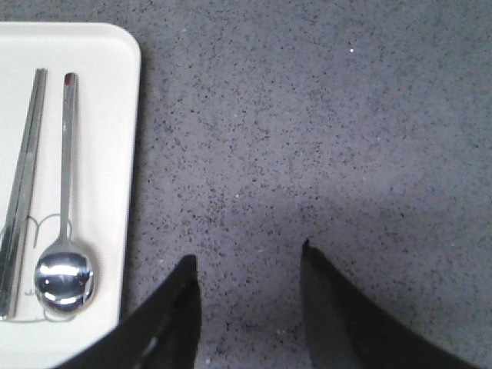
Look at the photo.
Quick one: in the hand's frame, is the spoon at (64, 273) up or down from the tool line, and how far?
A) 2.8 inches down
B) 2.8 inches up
A
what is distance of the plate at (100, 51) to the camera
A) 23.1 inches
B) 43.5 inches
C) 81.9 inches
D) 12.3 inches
D
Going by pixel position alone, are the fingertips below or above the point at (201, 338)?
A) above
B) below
A
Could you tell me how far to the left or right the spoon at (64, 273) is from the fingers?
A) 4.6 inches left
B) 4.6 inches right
A
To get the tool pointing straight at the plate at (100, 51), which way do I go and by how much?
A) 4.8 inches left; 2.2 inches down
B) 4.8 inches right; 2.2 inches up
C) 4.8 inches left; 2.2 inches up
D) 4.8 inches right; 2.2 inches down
C
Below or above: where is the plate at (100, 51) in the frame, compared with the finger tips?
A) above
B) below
A
